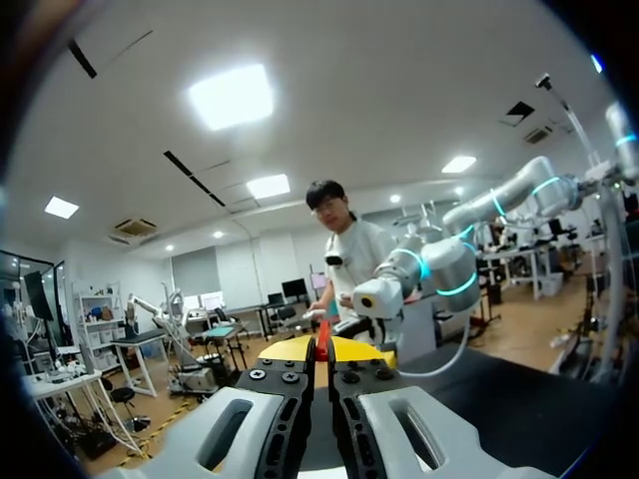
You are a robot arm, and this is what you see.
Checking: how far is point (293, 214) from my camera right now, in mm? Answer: Approximately 4370 millimeters.
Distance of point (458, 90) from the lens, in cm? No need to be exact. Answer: Approximately 148 centimeters.
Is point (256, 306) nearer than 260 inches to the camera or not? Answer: Yes
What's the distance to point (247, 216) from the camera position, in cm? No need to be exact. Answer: Roughly 375 centimeters.
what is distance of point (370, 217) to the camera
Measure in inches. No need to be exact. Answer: Looks like 202 inches.
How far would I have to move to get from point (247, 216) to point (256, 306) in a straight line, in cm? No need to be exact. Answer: Close to 226 centimeters.
